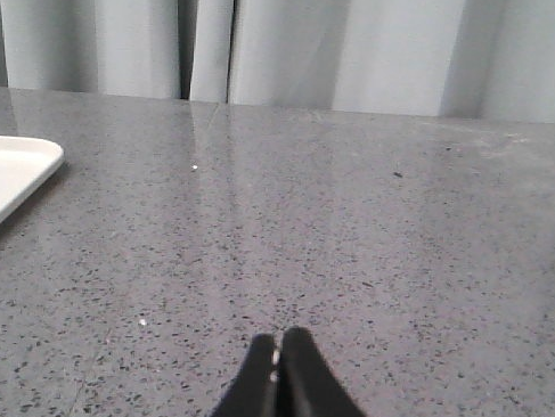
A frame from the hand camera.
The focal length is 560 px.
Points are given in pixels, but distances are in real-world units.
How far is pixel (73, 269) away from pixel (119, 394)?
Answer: It's about 3.9 inches.
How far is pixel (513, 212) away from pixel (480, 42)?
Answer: It's about 11.3 inches.
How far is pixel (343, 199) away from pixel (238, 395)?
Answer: It's about 12.6 inches.
